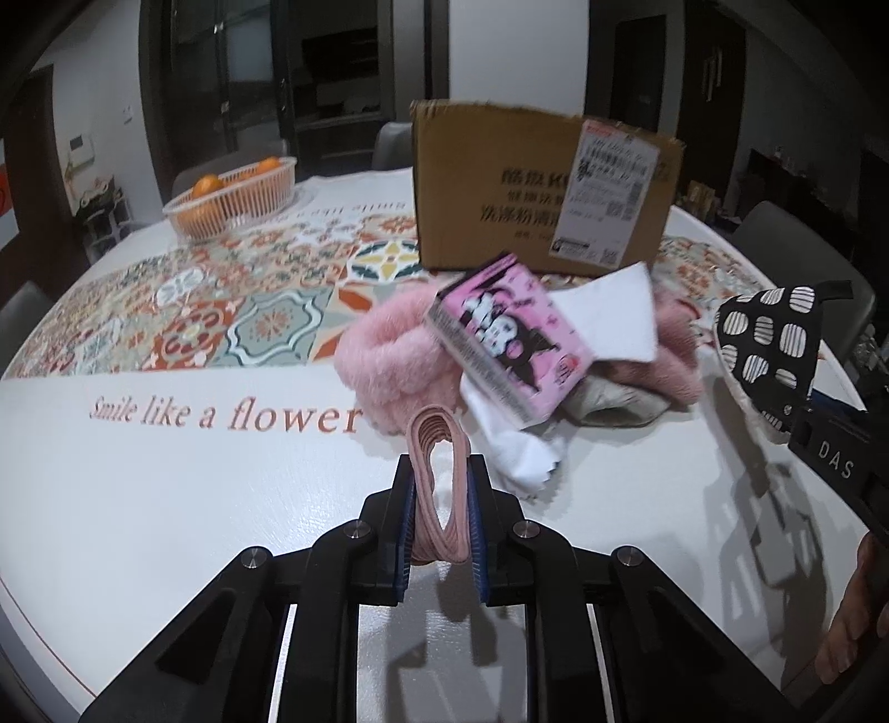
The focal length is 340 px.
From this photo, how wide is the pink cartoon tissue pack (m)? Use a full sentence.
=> In reality, the pink cartoon tissue pack is 0.067 metres wide.
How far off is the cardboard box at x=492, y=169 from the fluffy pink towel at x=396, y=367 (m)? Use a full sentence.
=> In the real scene, the fluffy pink towel at x=396, y=367 and the cardboard box at x=492, y=169 are separated by 0.180 metres, point to point.
